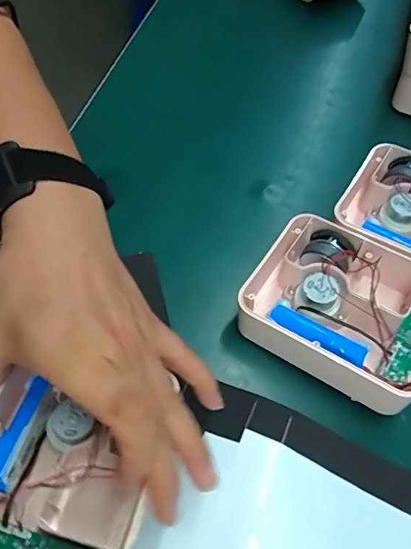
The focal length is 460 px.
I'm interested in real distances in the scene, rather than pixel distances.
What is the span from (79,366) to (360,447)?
0.636ft

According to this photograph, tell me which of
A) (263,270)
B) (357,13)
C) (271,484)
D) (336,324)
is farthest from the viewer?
(357,13)

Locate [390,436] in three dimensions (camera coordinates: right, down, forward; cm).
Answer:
(12.4, 11.0, 30.8)

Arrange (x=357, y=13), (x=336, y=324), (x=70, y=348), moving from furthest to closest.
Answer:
(x=357, y=13), (x=336, y=324), (x=70, y=348)

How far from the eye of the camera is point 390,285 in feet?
1.143

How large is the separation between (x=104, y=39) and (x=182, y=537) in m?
1.791

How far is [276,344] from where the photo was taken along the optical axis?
311 millimetres

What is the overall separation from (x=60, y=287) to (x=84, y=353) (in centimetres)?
3.6

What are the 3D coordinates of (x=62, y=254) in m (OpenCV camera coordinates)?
(-0.074, -0.010, 0.238)

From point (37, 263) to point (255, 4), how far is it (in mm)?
662

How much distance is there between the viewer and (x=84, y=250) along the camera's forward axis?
246 mm

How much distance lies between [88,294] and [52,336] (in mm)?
29

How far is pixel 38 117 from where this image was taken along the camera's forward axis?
0.951ft

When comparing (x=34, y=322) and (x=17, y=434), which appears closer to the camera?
(x=34, y=322)

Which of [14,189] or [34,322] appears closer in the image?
[34,322]

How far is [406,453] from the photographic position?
0.997 feet

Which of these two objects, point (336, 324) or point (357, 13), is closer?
point (336, 324)

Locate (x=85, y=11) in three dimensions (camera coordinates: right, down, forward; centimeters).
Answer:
(-43.0, -93.6, 169.5)

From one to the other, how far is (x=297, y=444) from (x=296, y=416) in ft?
0.060

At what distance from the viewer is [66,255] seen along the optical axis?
0.239 m

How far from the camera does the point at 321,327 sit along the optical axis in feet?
1.015

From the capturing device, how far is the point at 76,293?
231 millimetres

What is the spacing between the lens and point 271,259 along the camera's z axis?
1.167 ft
